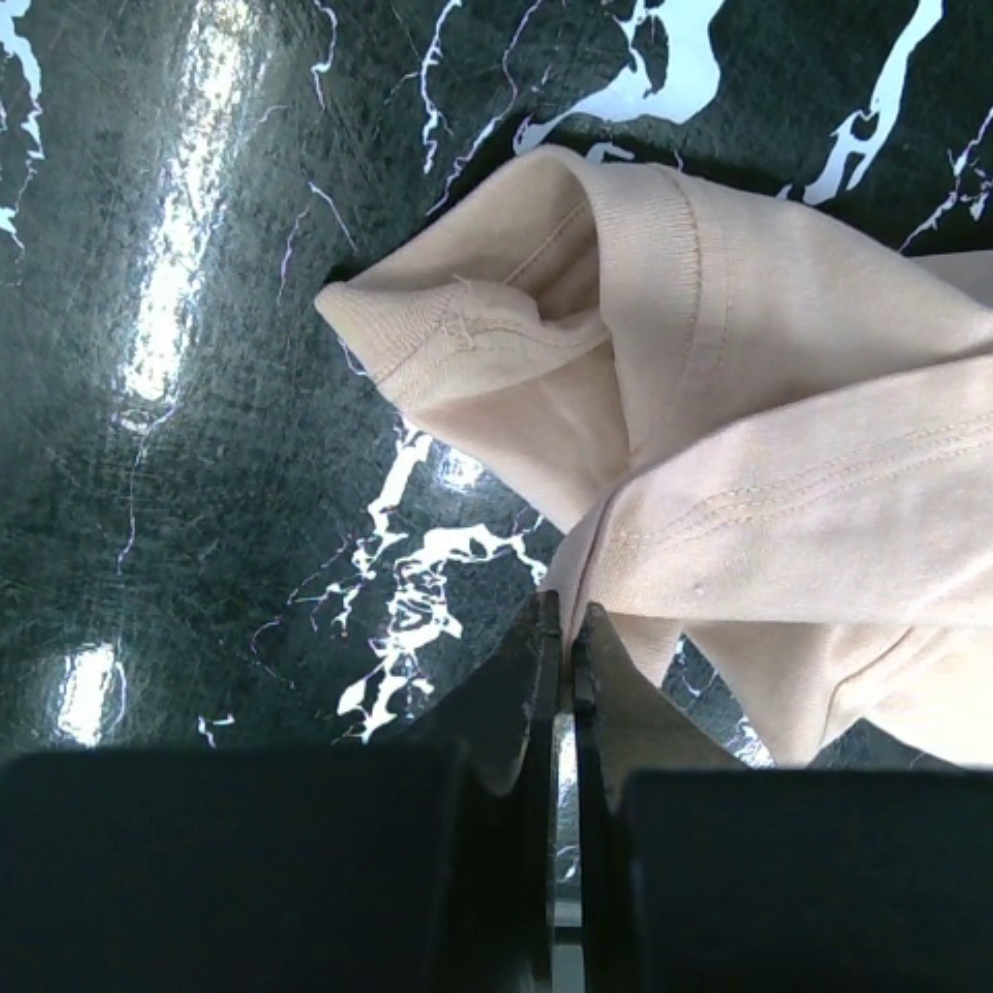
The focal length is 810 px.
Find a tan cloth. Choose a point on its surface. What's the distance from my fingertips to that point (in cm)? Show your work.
Where the fingertips would meet: at (571, 609), depth: about 14.9 cm
Tan cloth: at (925, 495), depth: about 18.8 cm
Ahead = object depth - fingertip depth = 18.8 - 14.9 = 3.9 cm
Right of the fingertips: about 8.2 cm
Down from the fingertips: about -2.1 cm
Distance = sqrt(ahead^2 + right^2 + down^2) = sqrt(3.9^2 + 8.2^2 + (-2.1)^2) = 9.3 cm
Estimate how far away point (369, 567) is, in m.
0.23
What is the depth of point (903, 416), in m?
0.18
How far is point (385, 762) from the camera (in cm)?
3.5
